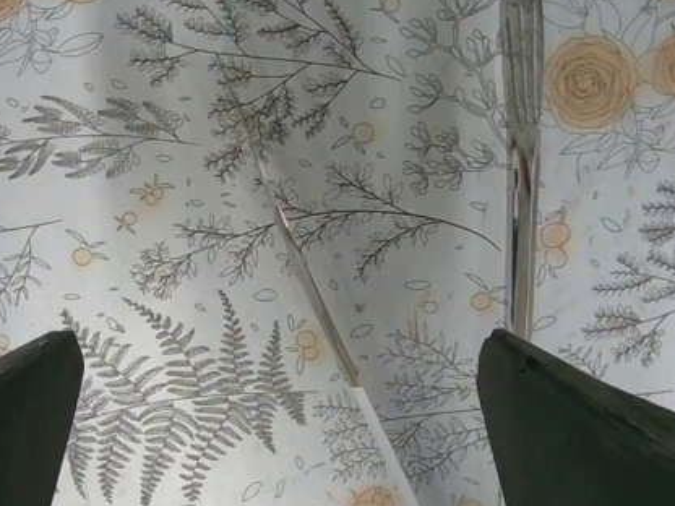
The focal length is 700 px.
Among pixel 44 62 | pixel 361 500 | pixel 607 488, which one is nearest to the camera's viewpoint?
pixel 607 488

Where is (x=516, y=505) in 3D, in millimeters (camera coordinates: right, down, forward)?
(32, 45, 128)

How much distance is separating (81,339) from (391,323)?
140 millimetres

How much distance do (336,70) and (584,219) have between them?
12.5 centimetres

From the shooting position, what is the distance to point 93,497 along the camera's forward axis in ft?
1.044

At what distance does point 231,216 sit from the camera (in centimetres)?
30.6

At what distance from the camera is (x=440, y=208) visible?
0.309 m

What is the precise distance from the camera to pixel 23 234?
30.2cm

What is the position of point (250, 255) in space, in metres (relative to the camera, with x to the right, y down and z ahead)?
(-0.039, 0.001, 0.308)

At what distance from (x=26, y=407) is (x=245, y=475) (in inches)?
8.61

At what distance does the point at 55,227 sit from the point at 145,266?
4.3cm

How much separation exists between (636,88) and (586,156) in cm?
3.5

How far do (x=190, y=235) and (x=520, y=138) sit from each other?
0.148 meters

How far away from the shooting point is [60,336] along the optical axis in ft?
0.447

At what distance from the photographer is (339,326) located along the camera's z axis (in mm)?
314

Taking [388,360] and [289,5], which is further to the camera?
[388,360]

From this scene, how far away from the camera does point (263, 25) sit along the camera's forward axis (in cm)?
29.7

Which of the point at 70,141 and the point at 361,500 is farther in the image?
the point at 361,500

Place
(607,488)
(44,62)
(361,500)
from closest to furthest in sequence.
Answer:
(607,488)
(44,62)
(361,500)

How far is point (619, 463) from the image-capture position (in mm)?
90

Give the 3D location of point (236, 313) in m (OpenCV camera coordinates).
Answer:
(-0.046, 0.027, 0.311)

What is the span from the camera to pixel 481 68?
30.3cm
